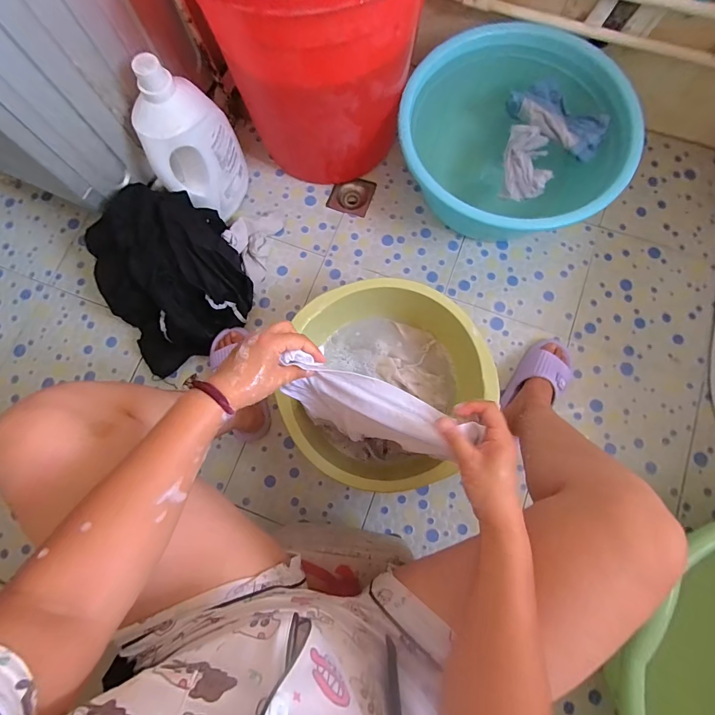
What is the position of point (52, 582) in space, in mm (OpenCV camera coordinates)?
(-221, 163, 269)

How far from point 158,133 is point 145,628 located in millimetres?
761

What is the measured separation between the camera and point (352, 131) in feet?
2.459

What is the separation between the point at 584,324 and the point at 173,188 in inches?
36.89

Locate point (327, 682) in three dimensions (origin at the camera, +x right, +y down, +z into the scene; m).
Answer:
(-0.023, 0.247, 0.282)

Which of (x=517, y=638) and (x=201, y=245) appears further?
(x=201, y=245)

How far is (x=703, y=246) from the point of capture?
0.869 meters

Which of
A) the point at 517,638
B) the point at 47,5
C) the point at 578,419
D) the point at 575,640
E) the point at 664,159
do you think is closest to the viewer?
the point at 517,638

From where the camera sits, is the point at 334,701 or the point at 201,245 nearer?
the point at 334,701

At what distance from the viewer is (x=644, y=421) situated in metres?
0.798

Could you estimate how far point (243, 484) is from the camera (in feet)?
2.625

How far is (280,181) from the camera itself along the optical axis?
3.090ft

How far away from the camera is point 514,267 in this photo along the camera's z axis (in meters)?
0.881

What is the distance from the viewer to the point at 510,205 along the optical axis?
0.850 meters

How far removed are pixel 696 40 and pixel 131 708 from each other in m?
1.258

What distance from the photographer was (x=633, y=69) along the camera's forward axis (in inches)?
32.62

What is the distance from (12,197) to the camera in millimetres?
944

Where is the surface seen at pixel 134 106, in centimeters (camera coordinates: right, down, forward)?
(-40.7, -45.9, 67.9)

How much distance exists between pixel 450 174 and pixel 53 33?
74.8 cm

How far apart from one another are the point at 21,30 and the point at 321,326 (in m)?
0.642

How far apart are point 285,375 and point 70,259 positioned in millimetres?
851

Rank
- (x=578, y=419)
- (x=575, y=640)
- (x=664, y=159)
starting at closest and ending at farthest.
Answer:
(x=575, y=640) → (x=578, y=419) → (x=664, y=159)

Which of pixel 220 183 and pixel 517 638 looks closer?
pixel 517 638
